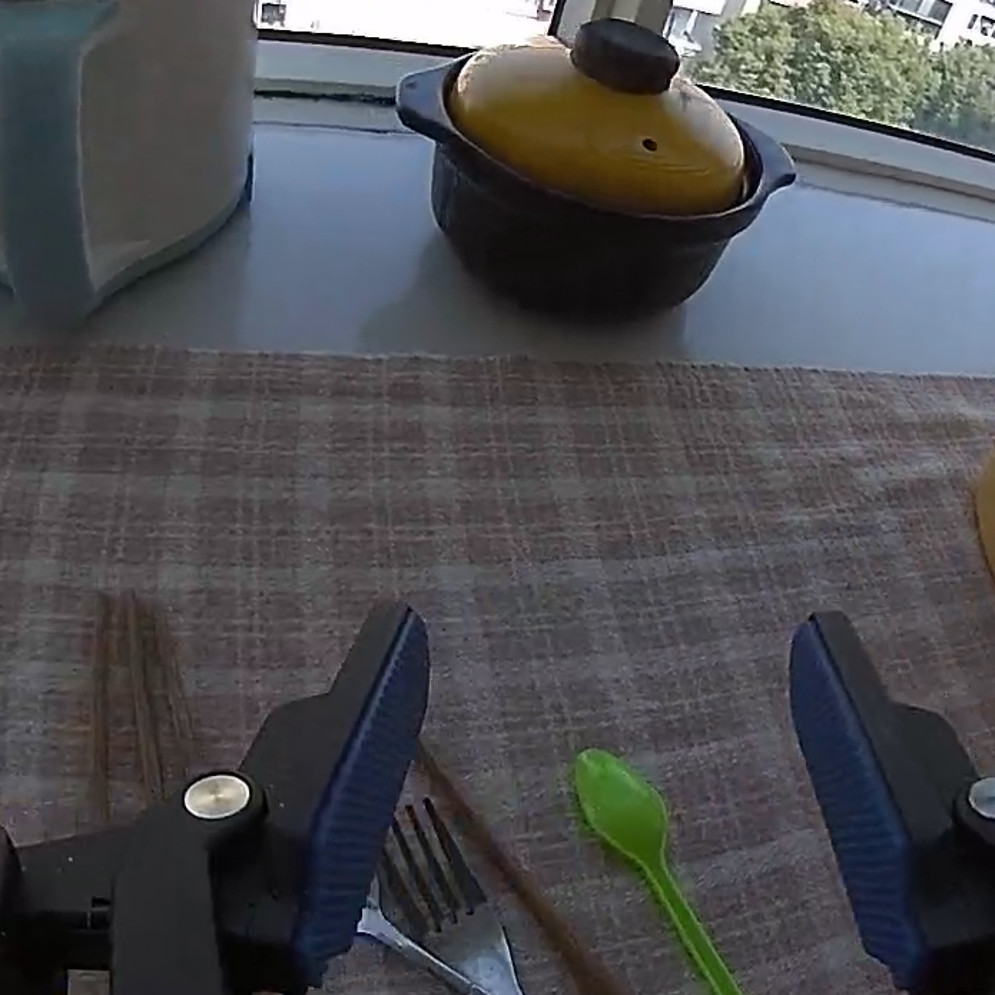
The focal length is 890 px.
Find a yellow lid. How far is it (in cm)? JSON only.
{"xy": [603, 123], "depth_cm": 36.5}
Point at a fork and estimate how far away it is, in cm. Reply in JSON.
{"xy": [453, 938], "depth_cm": 21.2}
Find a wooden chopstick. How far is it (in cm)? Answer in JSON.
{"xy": [587, 969], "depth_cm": 21.4}
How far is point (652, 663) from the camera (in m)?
0.30
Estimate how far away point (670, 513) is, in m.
0.35
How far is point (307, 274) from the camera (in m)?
0.39
